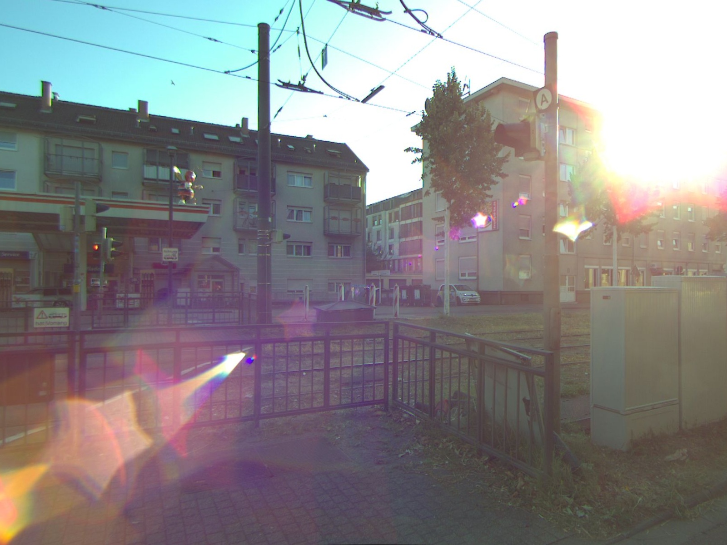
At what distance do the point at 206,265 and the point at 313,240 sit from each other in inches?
387

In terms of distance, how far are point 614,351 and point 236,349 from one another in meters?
7.11

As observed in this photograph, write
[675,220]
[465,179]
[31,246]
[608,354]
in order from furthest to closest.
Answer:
[675,220], [31,246], [465,179], [608,354]

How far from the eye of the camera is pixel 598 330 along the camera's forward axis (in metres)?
3.80

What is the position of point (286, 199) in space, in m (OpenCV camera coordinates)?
(-6.60, -6.06, 38.84)

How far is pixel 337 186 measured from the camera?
130 ft

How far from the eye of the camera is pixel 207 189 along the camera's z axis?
36.2m

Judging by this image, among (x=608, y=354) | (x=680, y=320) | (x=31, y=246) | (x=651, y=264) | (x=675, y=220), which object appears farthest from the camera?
(x=675, y=220)

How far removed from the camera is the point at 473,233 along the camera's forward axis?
33.1 meters

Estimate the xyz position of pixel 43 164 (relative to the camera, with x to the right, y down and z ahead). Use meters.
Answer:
(-21.44, -6.96, 30.89)

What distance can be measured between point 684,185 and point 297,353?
46.5 metres

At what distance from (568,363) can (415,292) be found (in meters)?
20.5

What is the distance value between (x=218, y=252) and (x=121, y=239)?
6960 mm

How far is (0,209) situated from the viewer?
21.5m

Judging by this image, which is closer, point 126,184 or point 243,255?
point 126,184

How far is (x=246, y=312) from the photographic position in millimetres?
11920

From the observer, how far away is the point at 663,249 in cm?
3940

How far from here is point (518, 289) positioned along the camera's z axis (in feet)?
102

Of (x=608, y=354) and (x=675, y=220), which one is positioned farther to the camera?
(x=675, y=220)

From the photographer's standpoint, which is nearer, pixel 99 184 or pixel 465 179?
pixel 465 179

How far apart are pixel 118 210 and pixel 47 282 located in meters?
14.9

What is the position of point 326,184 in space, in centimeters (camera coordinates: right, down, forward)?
(-319, -736, 3920)

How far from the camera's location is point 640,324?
374 cm
